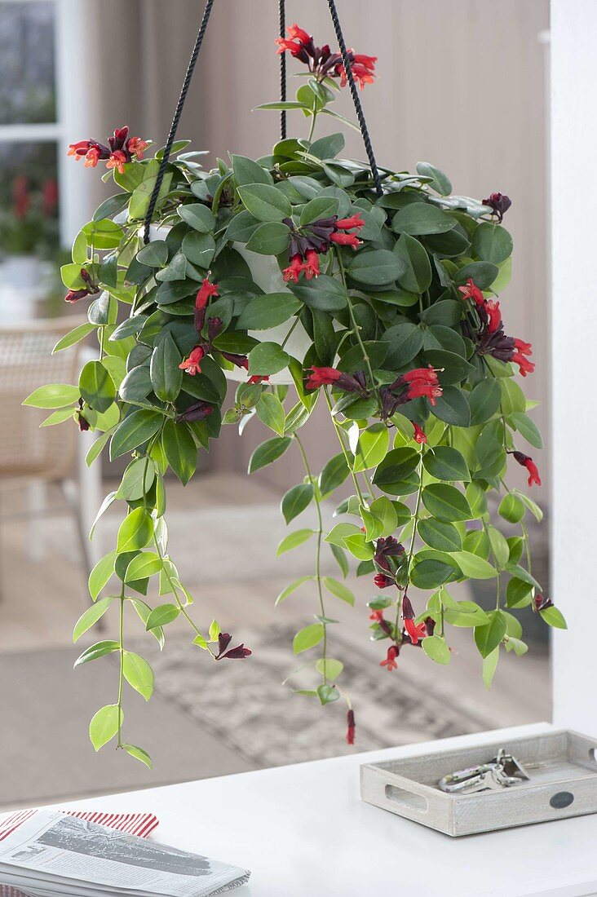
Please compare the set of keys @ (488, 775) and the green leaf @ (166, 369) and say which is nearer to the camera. The green leaf.
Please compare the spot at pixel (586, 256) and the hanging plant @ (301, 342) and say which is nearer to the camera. The hanging plant @ (301, 342).
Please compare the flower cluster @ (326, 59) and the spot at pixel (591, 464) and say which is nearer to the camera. The flower cluster @ (326, 59).
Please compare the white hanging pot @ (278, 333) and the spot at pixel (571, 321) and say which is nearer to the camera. The white hanging pot @ (278, 333).
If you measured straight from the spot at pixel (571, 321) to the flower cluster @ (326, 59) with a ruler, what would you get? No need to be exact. 47 cm.
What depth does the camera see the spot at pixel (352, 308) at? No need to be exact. 153 cm.
